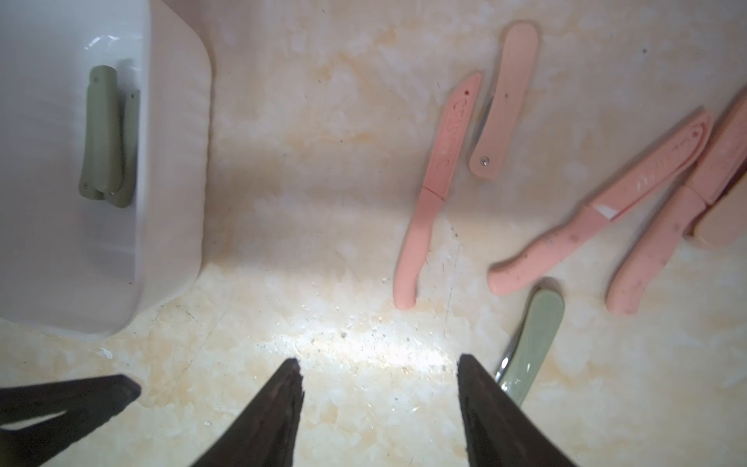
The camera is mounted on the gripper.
Would shifting the gripper to the right, as the camera sees it, shrink its sideways misalignment with the salmon-pink plastic fruit knives? -> Yes.
Suppose the image is mirrored so that its top and bottom trade places. Is the white plastic storage box at x=173, y=162 then on the right or left side? -> Left.
With the camera's leftward direction counted as positive, is the sideways correction the gripper needs to line up with the salmon-pink plastic fruit knives negative or positive? -> Negative.
